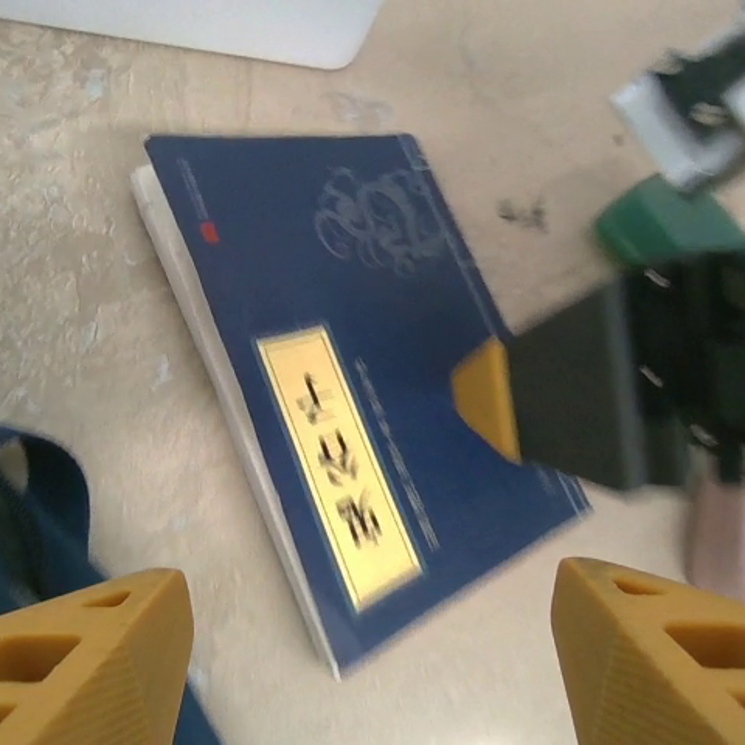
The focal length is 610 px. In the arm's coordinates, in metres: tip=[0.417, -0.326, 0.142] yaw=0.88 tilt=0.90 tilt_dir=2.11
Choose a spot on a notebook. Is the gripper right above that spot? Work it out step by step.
Notebook: pixel (334, 298)
Going straight down, the gripper lands at: (223, 597)
Error right in the picture ≈ 0.029 m
Error up in the picture ≈ 0.104 m
Picture right, in the arm's axes = (cos(yaw), sin(yaw)) = (cos(0.88), sin(0.88)) = (0.637, 0.771)
Picture up, in the arm's axes = (-sin(yaw), cos(yaw)) = (-0.771, 0.637)
Move = error right × picture right + error up × picture up = 0.029 × (0.637, 0.771) + 0.104 × (-0.771, 0.637) = (-0.062, 0.089) m
Goal = tip + move = (0.417, -0.326) + (-0.062, 0.089) = (0.355, -0.237) m
Distance to move = √((-0.062)² + 0.089²) = 0.108 m
Lined up (within 0.02 m)? 0.108 ≥ 0.02, so no
